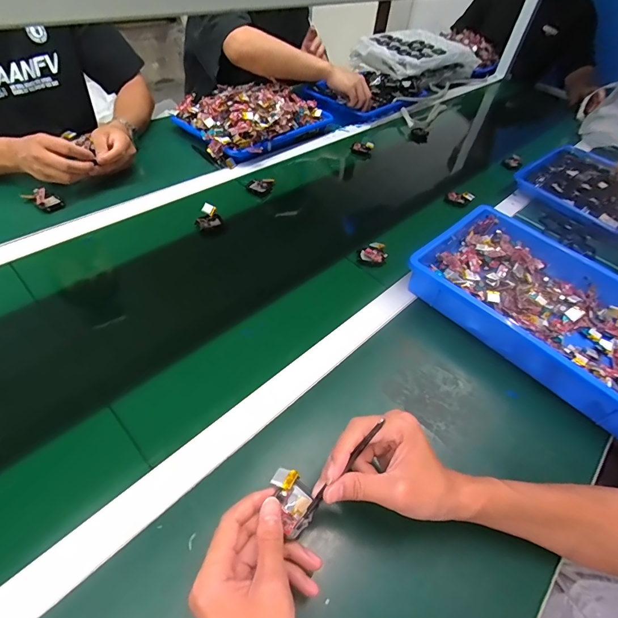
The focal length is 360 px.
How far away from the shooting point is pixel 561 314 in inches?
22.06

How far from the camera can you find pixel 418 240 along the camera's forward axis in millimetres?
831

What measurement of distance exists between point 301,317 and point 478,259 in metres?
0.312

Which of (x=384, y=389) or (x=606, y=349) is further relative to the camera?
(x=606, y=349)

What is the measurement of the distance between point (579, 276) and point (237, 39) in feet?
2.851

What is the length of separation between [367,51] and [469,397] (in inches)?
48.37

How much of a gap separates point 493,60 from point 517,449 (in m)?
1.493

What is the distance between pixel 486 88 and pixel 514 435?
4.450 feet

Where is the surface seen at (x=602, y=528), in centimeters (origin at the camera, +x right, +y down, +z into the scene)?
(26.1, 19.5, 32.4)

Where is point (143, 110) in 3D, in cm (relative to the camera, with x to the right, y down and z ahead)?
(-38.0, -45.5, 83.4)

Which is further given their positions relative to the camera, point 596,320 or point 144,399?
point 596,320

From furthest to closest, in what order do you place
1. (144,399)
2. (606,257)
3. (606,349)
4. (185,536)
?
(606,257), (606,349), (144,399), (185,536)

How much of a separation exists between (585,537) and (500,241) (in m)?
0.438

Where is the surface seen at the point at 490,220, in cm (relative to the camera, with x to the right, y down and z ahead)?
(31.9, -15.6, 64.1)

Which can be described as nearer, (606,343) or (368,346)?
(368,346)

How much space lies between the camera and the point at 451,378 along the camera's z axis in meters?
0.479

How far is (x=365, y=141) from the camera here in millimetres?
1000

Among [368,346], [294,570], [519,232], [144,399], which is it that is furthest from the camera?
[519,232]

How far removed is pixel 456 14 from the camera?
1591 mm

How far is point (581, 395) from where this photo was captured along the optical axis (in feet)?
1.484

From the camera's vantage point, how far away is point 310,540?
34.7 cm

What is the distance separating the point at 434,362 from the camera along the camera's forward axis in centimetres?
49.3

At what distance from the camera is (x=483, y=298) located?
21.24 inches
